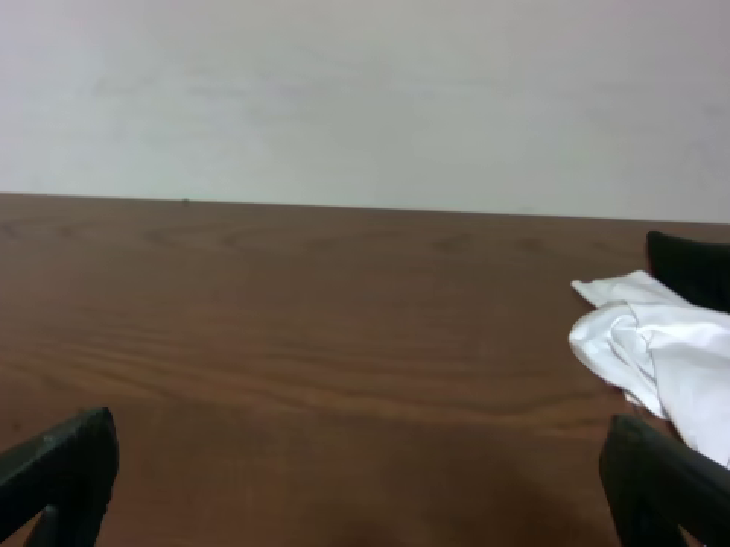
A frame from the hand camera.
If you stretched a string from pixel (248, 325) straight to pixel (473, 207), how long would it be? approx. 33.2 cm
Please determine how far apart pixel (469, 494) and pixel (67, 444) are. approx. 24.4 cm
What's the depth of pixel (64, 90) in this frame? approx. 60.3 cm
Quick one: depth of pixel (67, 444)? approx. 7.9 cm
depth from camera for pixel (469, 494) approx. 27.7 cm
